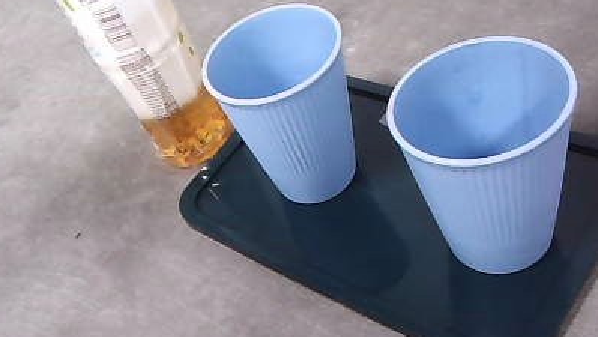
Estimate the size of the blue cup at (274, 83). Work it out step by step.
Actual size ≈ 12.0 cm
Endpoints: (266, 9), (288, 199)
Size in pixels = √((288 − 266)² + (199 − 9)²) = 191 px
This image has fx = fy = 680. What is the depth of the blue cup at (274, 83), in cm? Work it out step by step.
Distance from the camera = focal length × actual size / size in pixels = 680 × 12.0 / 191 = 42.7 cm
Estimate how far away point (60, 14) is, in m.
0.733
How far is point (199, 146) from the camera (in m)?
0.510
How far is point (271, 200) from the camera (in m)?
0.465
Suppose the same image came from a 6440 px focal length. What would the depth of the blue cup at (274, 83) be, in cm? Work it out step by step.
Distance from the camera = focal length × actual size / size in pixels = 6440 × 12.0 / 191 = 404.6 cm
